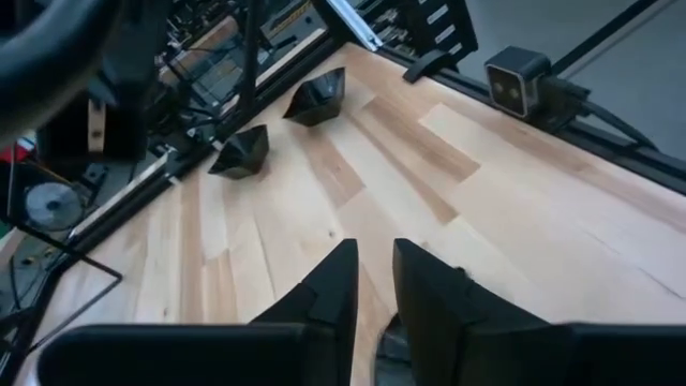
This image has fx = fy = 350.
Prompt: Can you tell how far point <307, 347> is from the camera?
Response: about 1.4 inches

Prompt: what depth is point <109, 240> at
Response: about 25.7 inches

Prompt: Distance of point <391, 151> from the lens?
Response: about 14.6 inches

